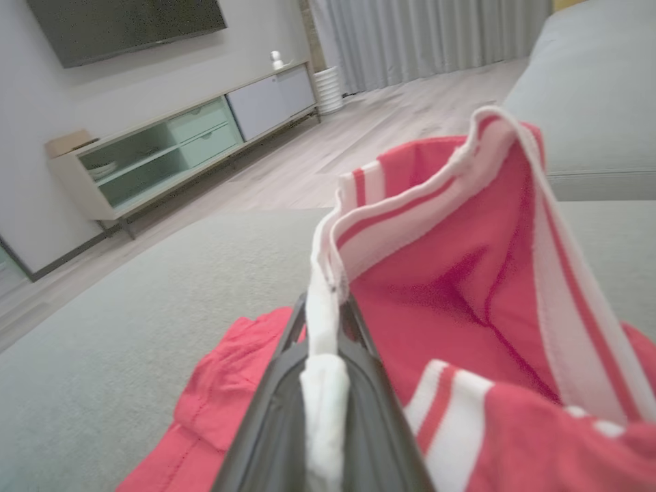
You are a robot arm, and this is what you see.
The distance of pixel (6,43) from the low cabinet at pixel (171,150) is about 0.9 m.
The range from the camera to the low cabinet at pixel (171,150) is 2.0 m.
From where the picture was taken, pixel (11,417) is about 0.3 m away.
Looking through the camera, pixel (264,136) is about 2.5 m away.
